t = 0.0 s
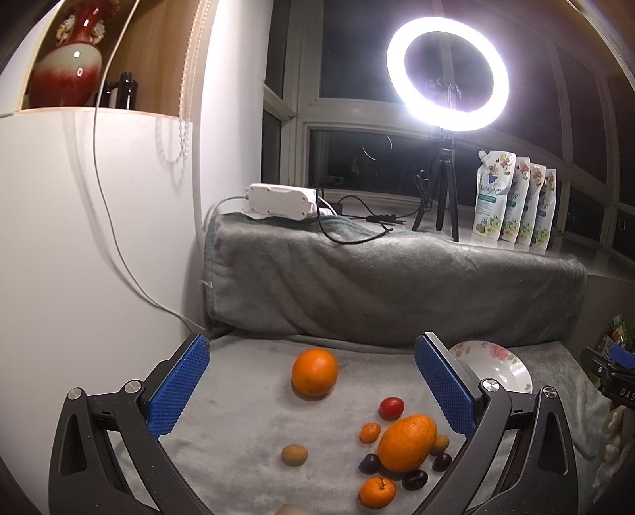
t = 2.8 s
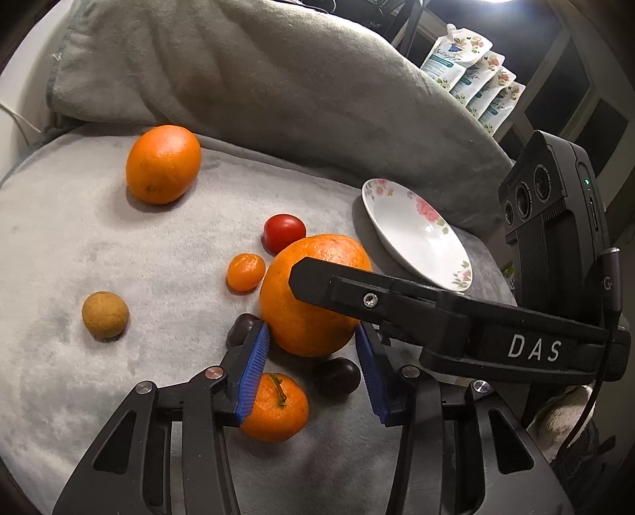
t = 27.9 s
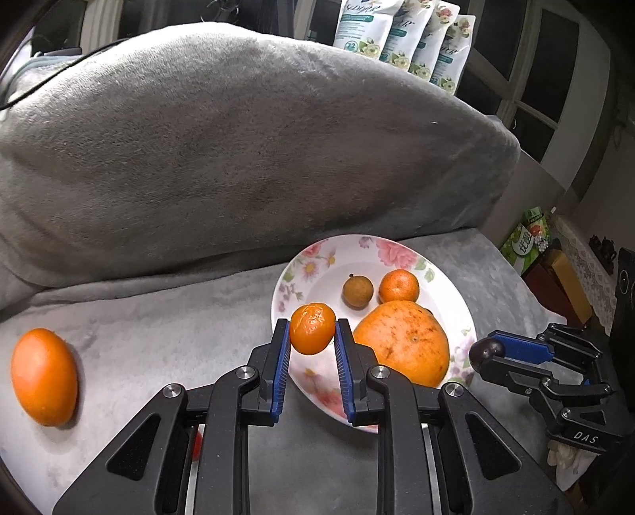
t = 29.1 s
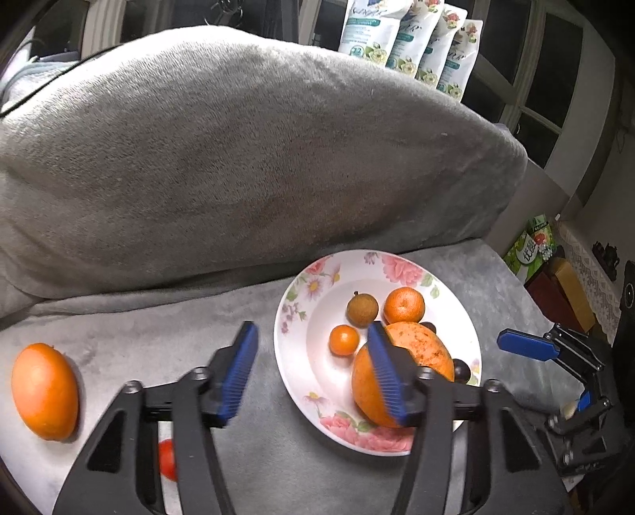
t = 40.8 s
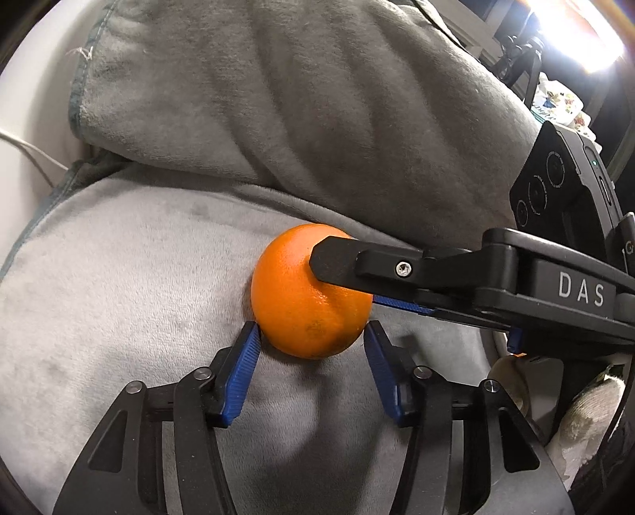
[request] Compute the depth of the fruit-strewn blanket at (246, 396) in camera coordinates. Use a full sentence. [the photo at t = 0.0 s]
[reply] The range from the camera to the fruit-strewn blanket at (246, 396) is 30.0 cm.
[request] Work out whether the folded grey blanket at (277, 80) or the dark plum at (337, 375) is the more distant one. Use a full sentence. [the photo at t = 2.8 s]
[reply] Given the folded grey blanket at (277, 80) and the dark plum at (337, 375), the farther one from the lens is the folded grey blanket.
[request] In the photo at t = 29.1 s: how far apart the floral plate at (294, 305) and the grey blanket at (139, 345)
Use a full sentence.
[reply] The segment joining the floral plate at (294, 305) and the grey blanket at (139, 345) has a length of 13.2 cm.
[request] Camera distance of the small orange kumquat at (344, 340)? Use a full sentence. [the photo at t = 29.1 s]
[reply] The small orange kumquat at (344, 340) lies at roughly 16.8 cm from the camera.
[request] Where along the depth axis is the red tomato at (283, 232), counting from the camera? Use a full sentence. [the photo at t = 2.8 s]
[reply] The z-distance from the camera to the red tomato at (283, 232) is 17.8 cm.
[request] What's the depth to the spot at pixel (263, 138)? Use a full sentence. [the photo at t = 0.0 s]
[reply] The camera is separated from the spot at pixel (263, 138) by 82.6 cm.
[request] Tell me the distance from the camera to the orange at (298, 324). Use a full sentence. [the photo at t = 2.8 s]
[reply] The distance between the lens and the orange at (298, 324) is 10.9 cm.
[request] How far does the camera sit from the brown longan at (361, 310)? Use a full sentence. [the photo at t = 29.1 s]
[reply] The range from the camera to the brown longan at (361, 310) is 18.9 cm.
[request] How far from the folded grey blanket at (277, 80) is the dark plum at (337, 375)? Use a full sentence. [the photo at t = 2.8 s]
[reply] Measured point to point, the dark plum at (337, 375) and the folded grey blanket at (277, 80) are 26.3 cm apart.
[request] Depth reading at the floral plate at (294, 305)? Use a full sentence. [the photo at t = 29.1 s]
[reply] The floral plate at (294, 305) appears at a camera distance of 17.9 cm.
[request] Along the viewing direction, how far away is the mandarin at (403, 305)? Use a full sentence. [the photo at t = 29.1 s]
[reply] Looking through the camera, the mandarin at (403, 305) is about 19.0 cm away.
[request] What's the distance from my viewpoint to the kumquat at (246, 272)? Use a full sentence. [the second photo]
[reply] The range from the camera to the kumquat at (246, 272) is 15.0 cm.
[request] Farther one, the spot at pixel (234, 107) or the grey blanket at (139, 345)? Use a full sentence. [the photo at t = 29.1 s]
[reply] Of the spot at pixel (234, 107) and the grey blanket at (139, 345), the more remote from the camera is the grey blanket at (139, 345).
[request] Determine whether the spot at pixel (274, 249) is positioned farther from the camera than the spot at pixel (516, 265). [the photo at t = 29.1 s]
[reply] No.
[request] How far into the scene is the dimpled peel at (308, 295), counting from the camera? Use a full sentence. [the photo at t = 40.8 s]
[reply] Looking through the camera, the dimpled peel at (308, 295) is about 9.9 cm away.
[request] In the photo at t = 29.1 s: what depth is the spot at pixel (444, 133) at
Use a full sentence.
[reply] Seen from the camera, the spot at pixel (444, 133) lies at a depth of 17.4 cm.
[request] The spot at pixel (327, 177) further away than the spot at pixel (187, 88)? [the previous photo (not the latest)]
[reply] Yes.
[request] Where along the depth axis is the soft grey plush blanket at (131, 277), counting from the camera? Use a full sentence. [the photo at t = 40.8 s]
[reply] Along the camera's viewing axis, the soft grey plush blanket at (131, 277) is 11.4 cm out.
